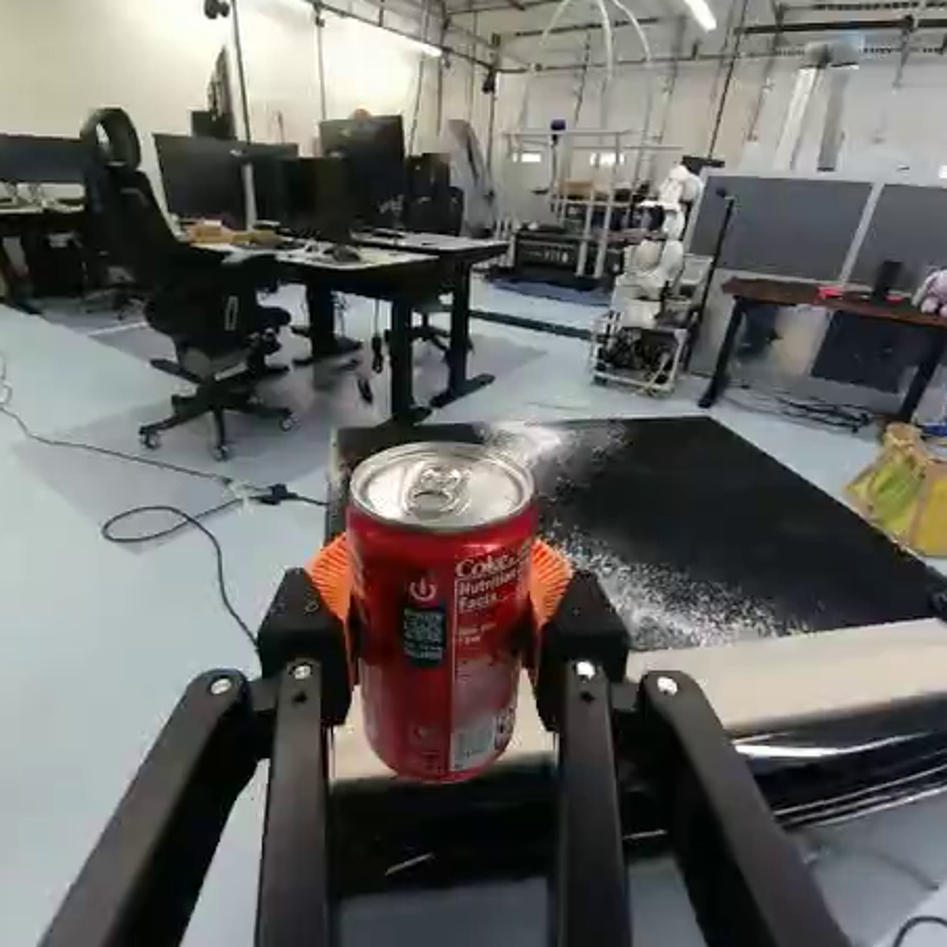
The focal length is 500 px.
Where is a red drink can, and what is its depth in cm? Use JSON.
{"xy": [436, 531], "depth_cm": 12.5}
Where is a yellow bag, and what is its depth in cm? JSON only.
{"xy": [920, 495], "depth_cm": 169.8}
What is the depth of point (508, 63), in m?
6.332
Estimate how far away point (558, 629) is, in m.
0.137
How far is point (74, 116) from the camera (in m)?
4.426
